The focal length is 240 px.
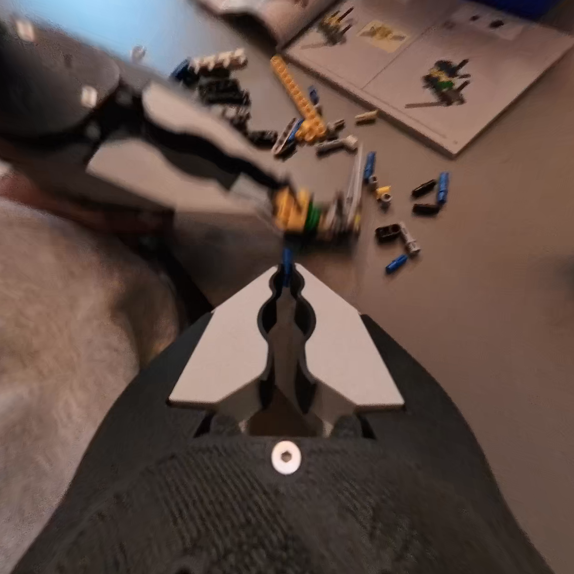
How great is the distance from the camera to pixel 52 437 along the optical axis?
0.118 m

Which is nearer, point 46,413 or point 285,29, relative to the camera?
point 46,413

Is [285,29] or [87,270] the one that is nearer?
[87,270]

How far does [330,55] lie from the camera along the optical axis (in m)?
0.219

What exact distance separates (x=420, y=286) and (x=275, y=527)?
0.503 ft

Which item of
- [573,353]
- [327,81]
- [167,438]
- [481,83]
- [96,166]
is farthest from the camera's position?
[327,81]

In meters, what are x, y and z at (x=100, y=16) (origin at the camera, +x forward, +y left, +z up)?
(0.312, 0.236, 0.343)

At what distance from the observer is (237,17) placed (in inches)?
10.34

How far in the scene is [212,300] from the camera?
183 millimetres

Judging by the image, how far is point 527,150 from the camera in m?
0.169

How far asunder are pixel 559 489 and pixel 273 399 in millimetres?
152

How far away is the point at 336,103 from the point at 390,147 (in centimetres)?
6.6

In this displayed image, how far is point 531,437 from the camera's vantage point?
0.129m

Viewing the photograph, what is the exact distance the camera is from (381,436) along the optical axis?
57 millimetres

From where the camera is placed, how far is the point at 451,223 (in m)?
0.166

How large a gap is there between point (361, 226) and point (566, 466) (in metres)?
0.169

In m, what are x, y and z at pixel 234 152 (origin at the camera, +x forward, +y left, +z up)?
(0.146, 0.031, 0.080)
